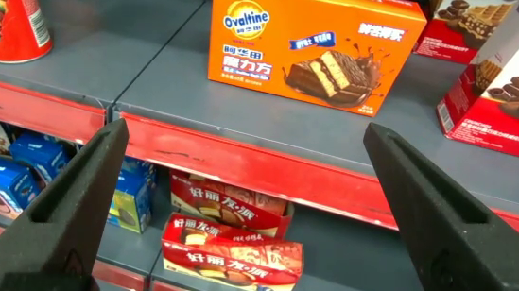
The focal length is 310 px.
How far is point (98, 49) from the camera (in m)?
0.36
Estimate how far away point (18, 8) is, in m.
0.30
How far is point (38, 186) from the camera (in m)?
0.62
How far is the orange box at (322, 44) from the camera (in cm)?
28.0
